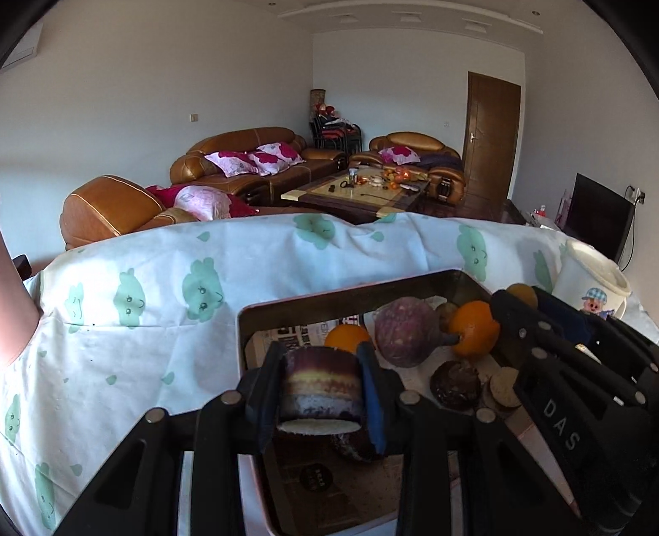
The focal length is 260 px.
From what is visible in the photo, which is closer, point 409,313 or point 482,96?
point 409,313

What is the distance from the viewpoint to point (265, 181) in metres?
2.110

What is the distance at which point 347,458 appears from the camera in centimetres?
11.6

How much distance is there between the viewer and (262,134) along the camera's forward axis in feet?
9.254

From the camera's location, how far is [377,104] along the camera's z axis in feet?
11.720

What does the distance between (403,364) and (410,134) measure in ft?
13.230

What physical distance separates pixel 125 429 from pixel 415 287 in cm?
26.5

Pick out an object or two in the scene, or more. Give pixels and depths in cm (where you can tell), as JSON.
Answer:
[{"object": "dark fruit shell", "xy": [456, 384], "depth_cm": 14.1}, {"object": "metal tray", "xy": [348, 287]}]

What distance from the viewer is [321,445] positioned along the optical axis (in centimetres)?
13.0

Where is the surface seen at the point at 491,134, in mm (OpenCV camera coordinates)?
(2576, -2156, 3103)

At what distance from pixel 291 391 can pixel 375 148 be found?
4019 millimetres

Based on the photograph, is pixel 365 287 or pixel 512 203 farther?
pixel 512 203

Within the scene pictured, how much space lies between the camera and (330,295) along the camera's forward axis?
0.191 meters

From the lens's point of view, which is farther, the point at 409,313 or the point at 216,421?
the point at 409,313

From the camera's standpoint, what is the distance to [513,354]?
16.4 cm

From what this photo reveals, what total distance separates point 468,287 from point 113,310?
1.191 feet

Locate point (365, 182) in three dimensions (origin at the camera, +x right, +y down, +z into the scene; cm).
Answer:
(28.0, -65.3, 189.7)

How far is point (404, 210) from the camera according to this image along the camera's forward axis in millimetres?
1448
